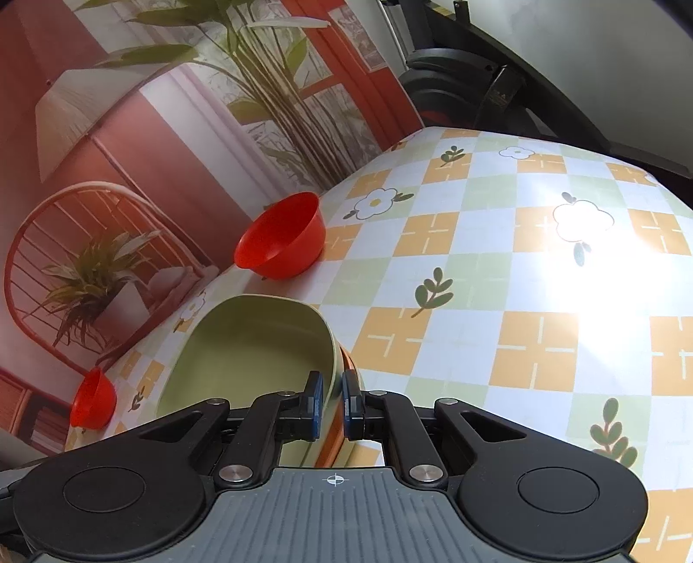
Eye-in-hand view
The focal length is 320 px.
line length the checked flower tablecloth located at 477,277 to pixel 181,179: 49 cm
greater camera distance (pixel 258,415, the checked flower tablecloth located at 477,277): the checked flower tablecloth located at 477,277
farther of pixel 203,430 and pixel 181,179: pixel 181,179
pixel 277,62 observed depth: 43 cm
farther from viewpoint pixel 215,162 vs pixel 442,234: pixel 215,162
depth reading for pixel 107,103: 35 cm
